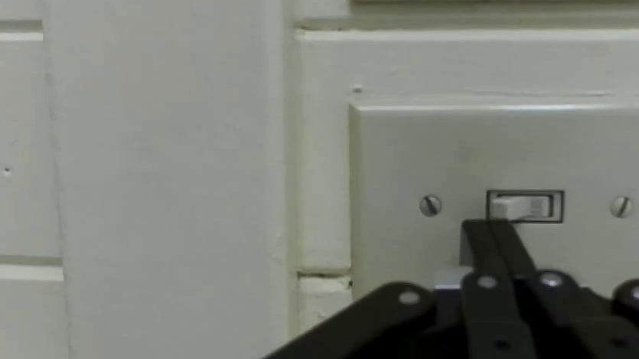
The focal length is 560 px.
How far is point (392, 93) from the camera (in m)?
0.180
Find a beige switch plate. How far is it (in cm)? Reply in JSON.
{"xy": [393, 151], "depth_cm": 17.8}
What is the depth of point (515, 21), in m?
0.173
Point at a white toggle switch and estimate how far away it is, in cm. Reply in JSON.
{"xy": [524, 206], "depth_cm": 17.5}
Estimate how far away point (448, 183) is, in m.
0.178
